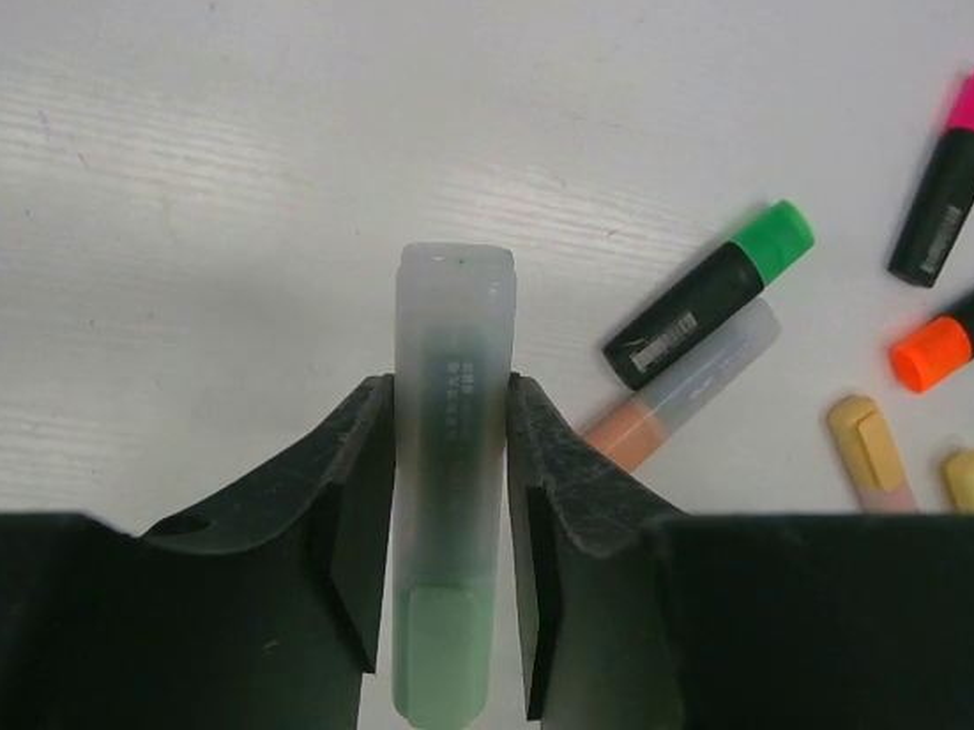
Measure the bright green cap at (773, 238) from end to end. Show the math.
True size ≈ 2.5 cm
Endpoints: (755, 217), (793, 261)
Size in pixels = √((793 - 755)² + (261 - 217)²) = 58 px
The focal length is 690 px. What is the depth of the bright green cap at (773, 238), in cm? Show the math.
Depth = focal length · true size / size in pixels = 690 · 2.5 / 58 = 29.7 cm
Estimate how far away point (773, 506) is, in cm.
32.6
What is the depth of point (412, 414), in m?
0.142
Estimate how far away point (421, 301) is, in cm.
13.8
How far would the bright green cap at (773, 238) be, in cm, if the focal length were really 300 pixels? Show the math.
Depth = focal length · true size / size in pixels = 300 · 2.5 / 58 = 12.9 cm
